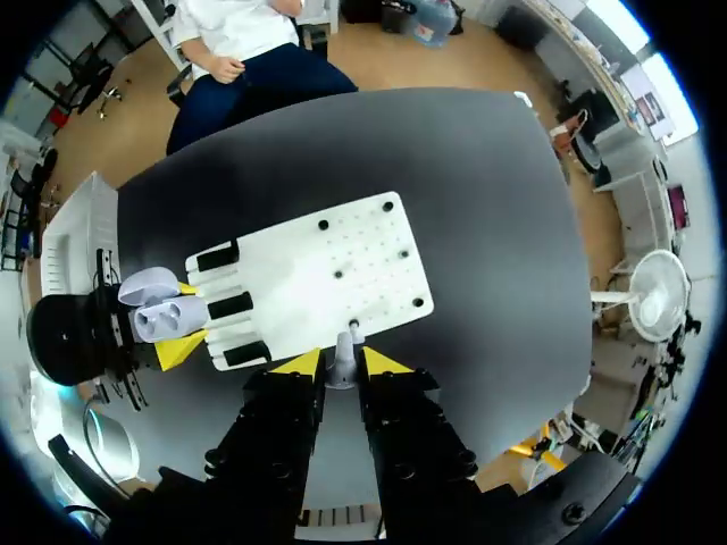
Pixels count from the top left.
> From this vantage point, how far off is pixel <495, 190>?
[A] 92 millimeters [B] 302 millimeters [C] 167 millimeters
B
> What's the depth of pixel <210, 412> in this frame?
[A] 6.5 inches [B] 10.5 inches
B
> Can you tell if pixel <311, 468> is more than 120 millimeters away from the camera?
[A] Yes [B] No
A
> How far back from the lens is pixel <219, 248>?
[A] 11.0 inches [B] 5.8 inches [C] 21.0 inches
A
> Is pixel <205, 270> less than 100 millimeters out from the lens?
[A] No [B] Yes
A
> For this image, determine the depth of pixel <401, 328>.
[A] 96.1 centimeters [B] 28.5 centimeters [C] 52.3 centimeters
B
